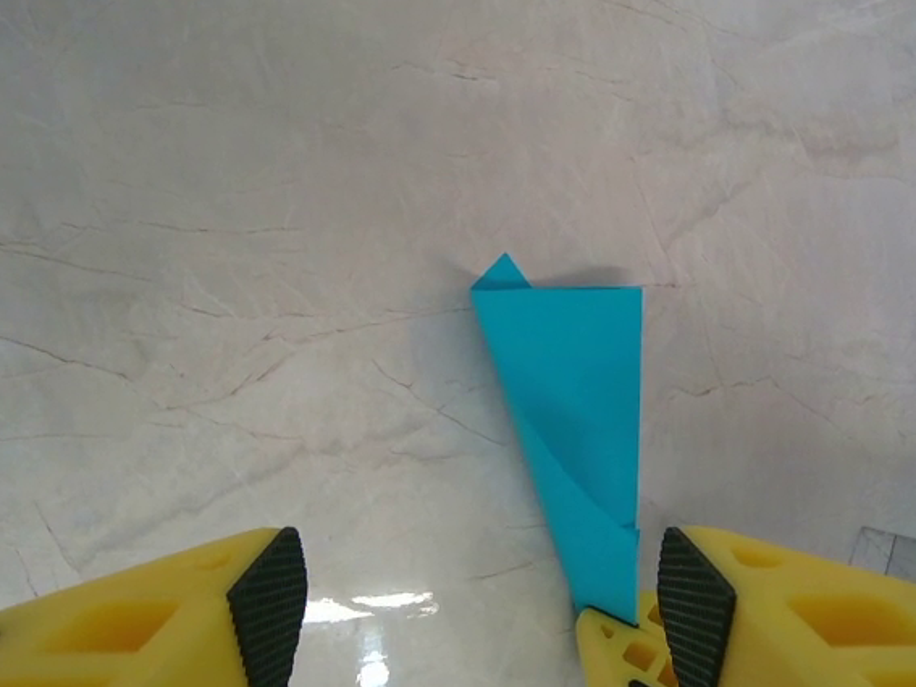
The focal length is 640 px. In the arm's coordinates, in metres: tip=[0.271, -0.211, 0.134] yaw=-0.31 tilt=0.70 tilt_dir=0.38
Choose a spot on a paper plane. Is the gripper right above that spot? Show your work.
Paper plane: at (574, 400)
Going straight down, the gripper lands at: (268, 430)
Offset right in the picture ≈ 0.116 m
Offset up in the picture ≈ -0.001 m
Picture right, in the arm's axes = (cos(yaw), sin(yaw)) = (cos(-0.31), sin(-0.31)) = (0.952, -0.305)
Picture up, in the arm's axes = (-sin(yaw), cos(yaw)) = (0.305, 0.952)
Move = offset right * picture right + offset up * picture up = 0.116 * (0.952, -0.305) + (-0.001) * (0.305, 0.952) = (0.110, -0.036) m
Goal = tip + move = (0.271, -0.211) + (0.110, -0.036) = (0.381, -0.247) m
Distance to move = sqrt(0.110^2 + (-0.036)^2) = 0.116 m
Lined up (within 0.02 m)? 0.116 >= 0.02, so no
